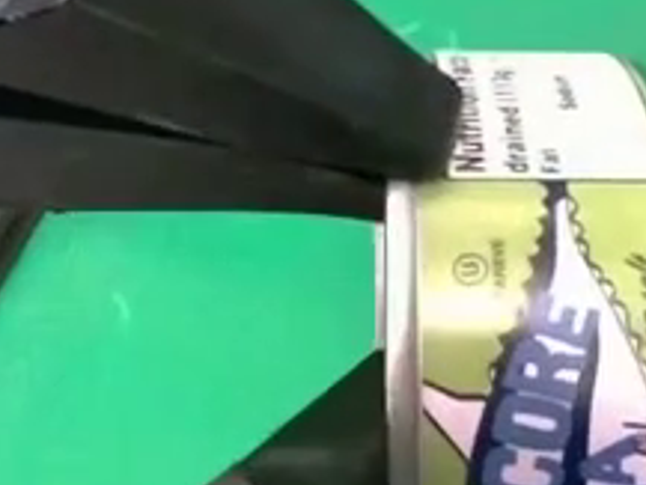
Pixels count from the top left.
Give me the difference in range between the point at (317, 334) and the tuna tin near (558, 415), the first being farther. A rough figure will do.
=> 162 millimeters
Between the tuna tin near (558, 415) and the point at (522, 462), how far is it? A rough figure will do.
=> 5 millimeters
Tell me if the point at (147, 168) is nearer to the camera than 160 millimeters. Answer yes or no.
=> yes
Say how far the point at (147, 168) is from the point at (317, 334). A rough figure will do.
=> 153 millimeters
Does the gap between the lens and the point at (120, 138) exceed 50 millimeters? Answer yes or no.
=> yes
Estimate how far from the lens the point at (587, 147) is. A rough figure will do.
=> 91 millimeters
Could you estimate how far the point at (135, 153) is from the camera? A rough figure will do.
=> 94 millimeters
